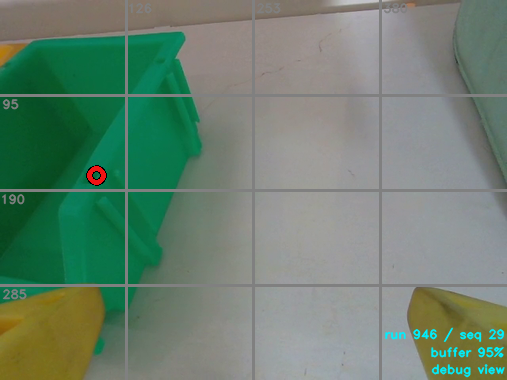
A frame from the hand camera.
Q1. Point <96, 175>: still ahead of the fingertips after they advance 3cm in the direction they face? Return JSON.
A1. {"result": true}

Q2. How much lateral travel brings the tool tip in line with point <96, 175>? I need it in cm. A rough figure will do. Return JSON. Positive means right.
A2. {"right_cm": -7}

